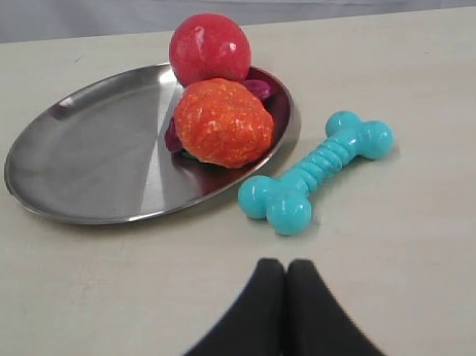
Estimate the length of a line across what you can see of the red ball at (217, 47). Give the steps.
Physical span ~ 7.9 cm
Edge pixels: (169, 52), (249, 44)
Span in pixels = sqrt((249 - 169)**2 + (52 - 44)**2) = 80 px
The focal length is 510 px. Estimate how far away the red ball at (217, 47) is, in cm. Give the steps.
Distance = focal length * physical span / span in pixels = 510 * 7.9 / 80 = 50.4 cm
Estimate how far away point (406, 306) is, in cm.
30.0
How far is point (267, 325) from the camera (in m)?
0.085
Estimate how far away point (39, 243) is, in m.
0.389
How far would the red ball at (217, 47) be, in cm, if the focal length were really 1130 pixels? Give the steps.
Distance = focal length * physical span / span in pixels = 1130 * 7.9 / 80 = 111.6 cm
